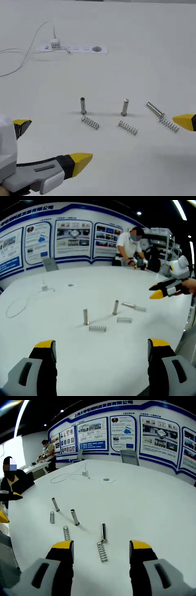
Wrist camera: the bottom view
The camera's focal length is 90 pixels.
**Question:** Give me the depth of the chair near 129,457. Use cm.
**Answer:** 134.2 cm

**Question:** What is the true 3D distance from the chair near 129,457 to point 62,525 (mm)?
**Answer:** 1517 mm

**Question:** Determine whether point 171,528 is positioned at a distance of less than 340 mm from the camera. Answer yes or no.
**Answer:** yes

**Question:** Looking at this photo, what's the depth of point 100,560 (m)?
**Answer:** 0.160 m

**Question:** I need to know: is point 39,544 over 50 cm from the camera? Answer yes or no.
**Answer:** no

